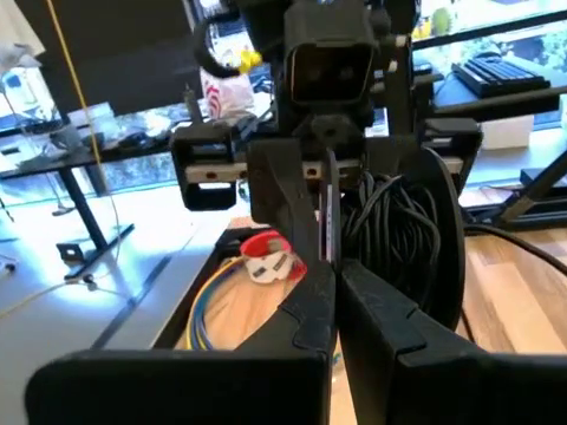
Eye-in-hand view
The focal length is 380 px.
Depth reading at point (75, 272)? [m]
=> Close to 2.74 meters.
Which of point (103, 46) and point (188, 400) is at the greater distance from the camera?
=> That would be point (103, 46).
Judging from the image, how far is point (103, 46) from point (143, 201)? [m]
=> Straight line: 1.35 meters.
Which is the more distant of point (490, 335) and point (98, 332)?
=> That's point (98, 332).
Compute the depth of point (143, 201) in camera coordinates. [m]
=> About 3.62 meters.
